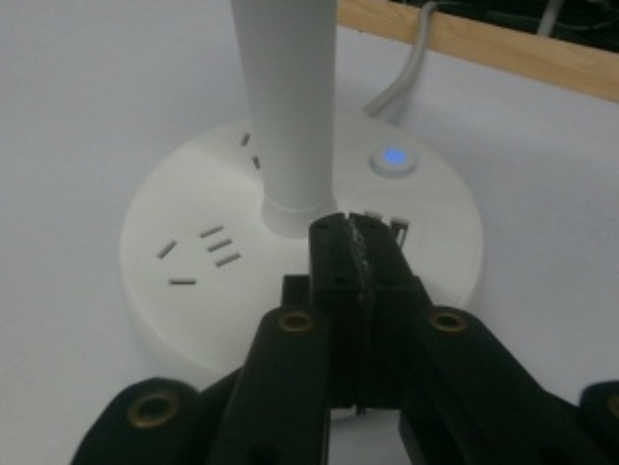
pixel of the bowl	not in this picture
camera-to-lit blue button distance	0.156 m
the surface at 615,124 vs the surface at 333,453 farther	the surface at 615,124
